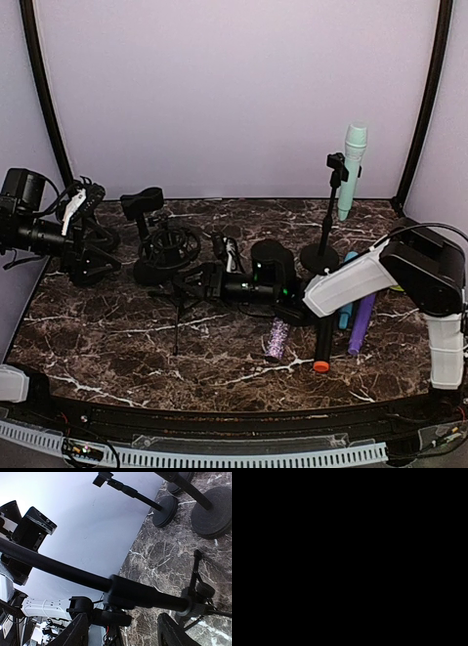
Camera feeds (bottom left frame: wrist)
<question>how do i move the hand so it points straight at the pole at (x=145, y=595), left/right and up/down
Give it in cm. Tell me briefly.</question>
<answer>Move 1.7 cm to the right and 1.6 cm up to align with the pole at (x=145, y=595).</answer>
<question>What distance along the pointing axis separates the jaws from the pole at (x=145, y=595) in cm? Tell me briefly.</question>
<answer>It's 1.2 cm.</answer>
